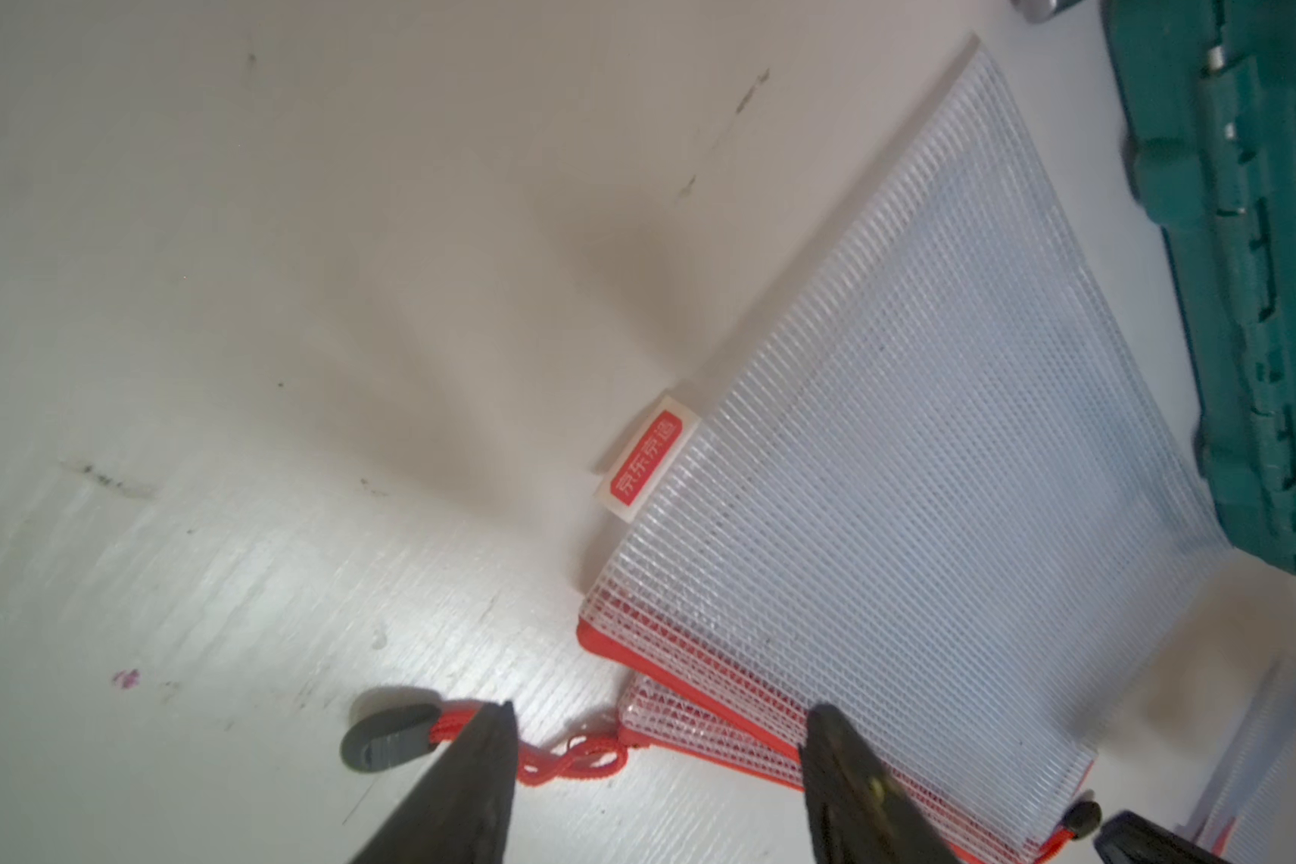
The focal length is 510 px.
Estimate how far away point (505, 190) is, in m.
0.106
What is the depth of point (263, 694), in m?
0.115
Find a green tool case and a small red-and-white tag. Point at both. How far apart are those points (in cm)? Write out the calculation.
Green tool case: pixel (1250, 73), depth ≈ 12.2 cm
Small red-and-white tag: pixel (650, 452), depth ≈ 12.9 cm
Difference across the image ≈ 16.8 cm
Depth difference = 12.9 − 12.2 = 0.7 cm
Distance = √(difference across the image² + depth difference²) = √(16.8² + 0.7²) = 16.8 cm
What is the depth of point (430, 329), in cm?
10.8
